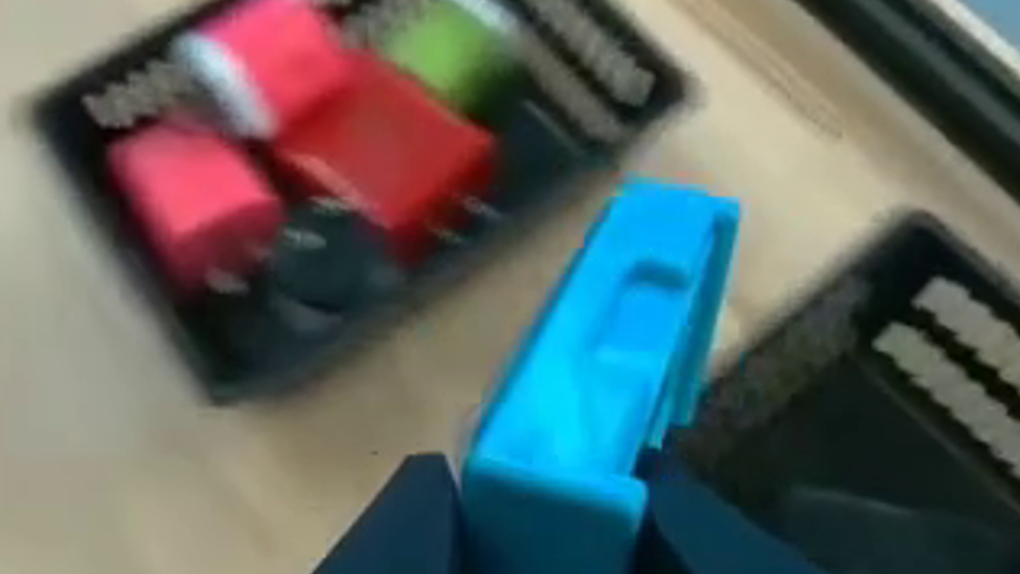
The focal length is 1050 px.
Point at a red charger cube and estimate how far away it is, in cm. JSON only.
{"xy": [195, 188], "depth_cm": 29.9}
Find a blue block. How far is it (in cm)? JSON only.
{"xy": [598, 391], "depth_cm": 9.8}
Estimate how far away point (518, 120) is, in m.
0.34
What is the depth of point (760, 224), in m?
0.33
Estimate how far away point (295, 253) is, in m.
0.29
